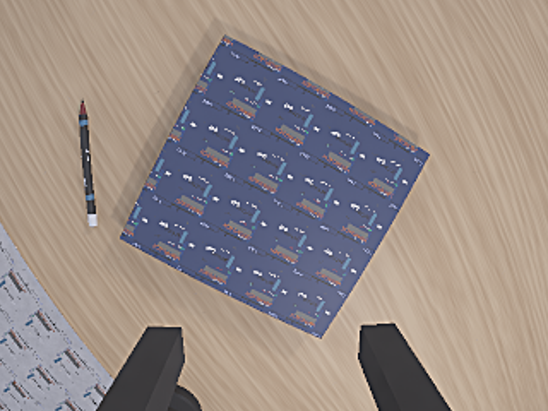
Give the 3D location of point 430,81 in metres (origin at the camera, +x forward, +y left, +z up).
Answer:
(0.412, -0.173, 0.137)

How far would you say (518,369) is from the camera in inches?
19.23

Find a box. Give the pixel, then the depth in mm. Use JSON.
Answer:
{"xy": [273, 189], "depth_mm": 392}

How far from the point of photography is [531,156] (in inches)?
17.11

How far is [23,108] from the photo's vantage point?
38.9cm

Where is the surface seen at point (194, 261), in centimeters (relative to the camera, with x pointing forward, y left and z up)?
(39.9, 7.9, -5.6)

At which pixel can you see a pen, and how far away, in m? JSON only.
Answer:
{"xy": [86, 166], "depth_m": 0.396}

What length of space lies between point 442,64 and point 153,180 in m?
0.334

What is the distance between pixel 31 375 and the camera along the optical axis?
1325mm

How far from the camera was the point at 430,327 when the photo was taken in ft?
1.520

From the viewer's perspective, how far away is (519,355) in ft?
1.588

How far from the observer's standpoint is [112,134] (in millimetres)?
402

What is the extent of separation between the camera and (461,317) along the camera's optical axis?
0.464 meters
